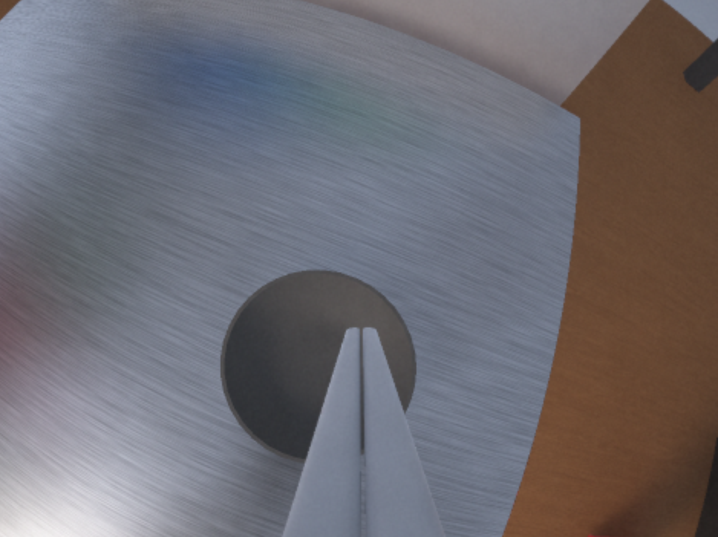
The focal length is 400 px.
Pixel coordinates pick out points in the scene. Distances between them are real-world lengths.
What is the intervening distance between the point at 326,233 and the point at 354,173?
0.066m

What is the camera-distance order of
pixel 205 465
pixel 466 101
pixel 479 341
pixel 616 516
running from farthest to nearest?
pixel 616 516 > pixel 466 101 > pixel 479 341 > pixel 205 465

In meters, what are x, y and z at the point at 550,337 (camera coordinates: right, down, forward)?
(0.178, 0.064, 0.344)

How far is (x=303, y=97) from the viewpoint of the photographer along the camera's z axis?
38.3cm

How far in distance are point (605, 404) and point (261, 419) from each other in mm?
1410

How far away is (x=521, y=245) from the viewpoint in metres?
0.369

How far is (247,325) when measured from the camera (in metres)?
0.283

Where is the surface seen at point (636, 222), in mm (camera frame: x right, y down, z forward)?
(1244, -212, 1513)

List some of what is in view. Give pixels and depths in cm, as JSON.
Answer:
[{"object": "bowl", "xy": [302, 354], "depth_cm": 30.1}]

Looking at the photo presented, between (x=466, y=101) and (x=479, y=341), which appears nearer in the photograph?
(x=479, y=341)

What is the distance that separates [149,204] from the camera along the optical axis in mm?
322

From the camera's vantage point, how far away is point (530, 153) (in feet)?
1.344

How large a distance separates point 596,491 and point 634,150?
5.296 feet

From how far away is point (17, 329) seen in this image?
266mm

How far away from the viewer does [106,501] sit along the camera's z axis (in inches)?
9.43

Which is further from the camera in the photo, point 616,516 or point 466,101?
point 616,516

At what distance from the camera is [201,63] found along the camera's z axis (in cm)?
38.0

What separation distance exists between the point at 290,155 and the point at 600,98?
2099mm
